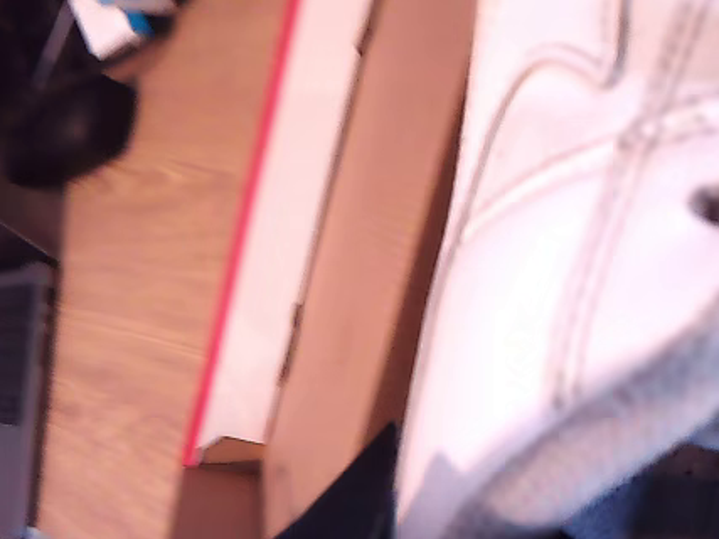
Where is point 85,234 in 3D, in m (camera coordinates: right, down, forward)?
(-0.226, -0.028, 0.653)

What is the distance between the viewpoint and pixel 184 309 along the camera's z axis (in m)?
0.523

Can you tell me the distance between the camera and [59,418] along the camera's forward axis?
63.3 centimetres

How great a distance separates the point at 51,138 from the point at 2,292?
16.3cm

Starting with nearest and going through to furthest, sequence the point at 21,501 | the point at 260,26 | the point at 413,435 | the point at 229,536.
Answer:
the point at 413,435 < the point at 229,536 < the point at 260,26 < the point at 21,501

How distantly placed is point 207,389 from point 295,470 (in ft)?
0.216

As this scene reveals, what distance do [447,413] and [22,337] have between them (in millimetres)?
656

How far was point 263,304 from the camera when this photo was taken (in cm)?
40.7

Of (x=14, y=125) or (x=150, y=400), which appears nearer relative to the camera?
(x=150, y=400)

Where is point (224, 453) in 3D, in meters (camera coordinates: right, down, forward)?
(-0.072, 0.099, 0.416)

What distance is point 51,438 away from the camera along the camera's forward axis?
2.093 ft

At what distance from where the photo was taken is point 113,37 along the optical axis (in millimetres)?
575

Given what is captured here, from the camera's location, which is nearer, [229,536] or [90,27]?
[229,536]

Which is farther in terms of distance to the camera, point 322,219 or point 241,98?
point 241,98

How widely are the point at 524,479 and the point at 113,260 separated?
0.577 m

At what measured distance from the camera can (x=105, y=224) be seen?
629 millimetres

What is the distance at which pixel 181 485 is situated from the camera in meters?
0.402

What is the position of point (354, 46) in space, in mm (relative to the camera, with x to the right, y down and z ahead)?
(-2, -114, 394)

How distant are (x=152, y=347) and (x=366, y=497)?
1.535 feet

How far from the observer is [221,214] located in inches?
20.04

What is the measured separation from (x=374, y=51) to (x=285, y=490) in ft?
0.747

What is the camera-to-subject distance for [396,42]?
37.2cm

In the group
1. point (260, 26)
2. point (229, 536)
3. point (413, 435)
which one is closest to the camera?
point (413, 435)
